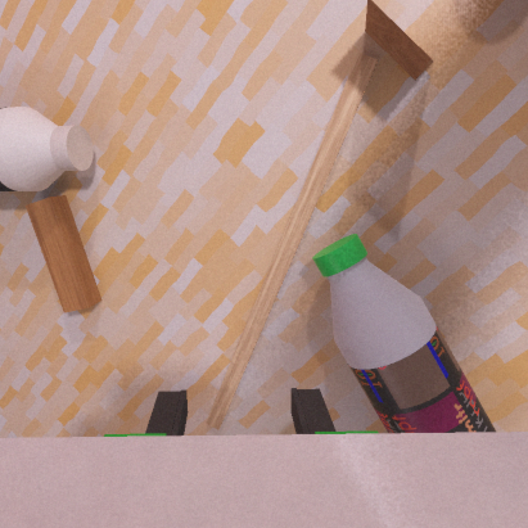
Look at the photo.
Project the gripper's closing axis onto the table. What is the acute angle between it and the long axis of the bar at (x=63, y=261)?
75°
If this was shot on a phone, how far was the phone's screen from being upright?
73°
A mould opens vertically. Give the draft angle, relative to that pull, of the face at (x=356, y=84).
90°
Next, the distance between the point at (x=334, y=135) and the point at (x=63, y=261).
0.220 m
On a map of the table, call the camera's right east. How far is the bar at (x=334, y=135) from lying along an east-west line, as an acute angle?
69°
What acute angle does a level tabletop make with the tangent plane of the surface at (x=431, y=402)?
14°
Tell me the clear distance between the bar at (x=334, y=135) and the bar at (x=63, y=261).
0.120 m
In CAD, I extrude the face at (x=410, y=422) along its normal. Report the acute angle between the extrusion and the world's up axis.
18°
